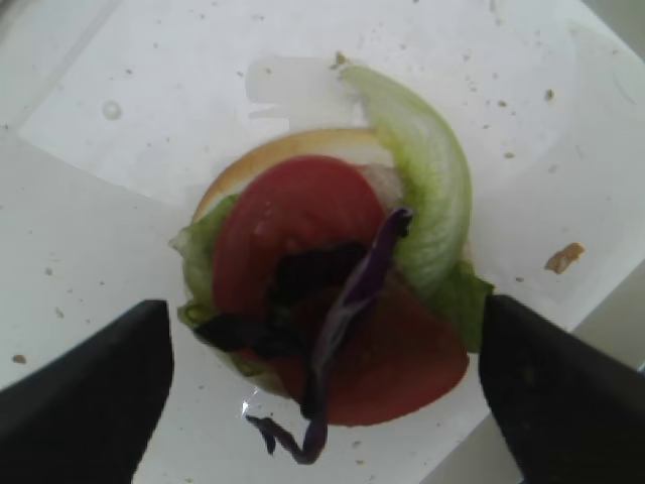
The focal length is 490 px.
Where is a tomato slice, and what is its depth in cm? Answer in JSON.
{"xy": [309, 202], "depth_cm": 13.7}
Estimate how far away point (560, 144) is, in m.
0.160
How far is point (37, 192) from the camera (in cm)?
16.3
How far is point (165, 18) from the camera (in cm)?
14.9
